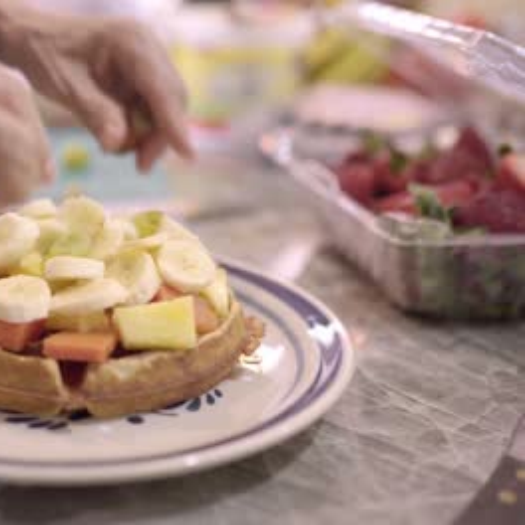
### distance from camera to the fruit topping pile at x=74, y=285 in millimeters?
~666 mm

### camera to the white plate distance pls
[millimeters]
~619 mm

